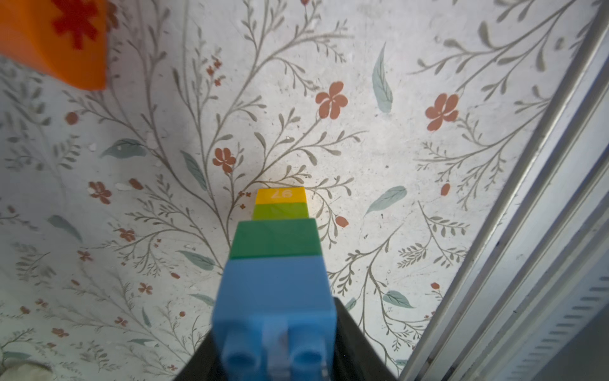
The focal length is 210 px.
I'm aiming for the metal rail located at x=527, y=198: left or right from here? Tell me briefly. Right, as far as I can tell.
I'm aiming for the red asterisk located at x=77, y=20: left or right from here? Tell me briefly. Left, as far as I can tell.
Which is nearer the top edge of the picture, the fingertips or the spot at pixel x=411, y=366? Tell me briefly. The fingertips are nearer the top of the picture than the spot at pixel x=411, y=366.
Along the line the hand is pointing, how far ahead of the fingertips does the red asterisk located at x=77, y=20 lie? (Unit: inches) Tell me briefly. 2.0 in in the pointing direction.
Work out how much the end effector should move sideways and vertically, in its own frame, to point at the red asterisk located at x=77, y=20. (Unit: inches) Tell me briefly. It's 3.6 in to the left and 4.2 in up.
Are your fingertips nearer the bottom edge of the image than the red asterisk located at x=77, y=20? Yes.
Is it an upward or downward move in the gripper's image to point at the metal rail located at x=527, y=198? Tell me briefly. Shift up.
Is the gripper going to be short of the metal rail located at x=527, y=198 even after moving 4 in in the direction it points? no
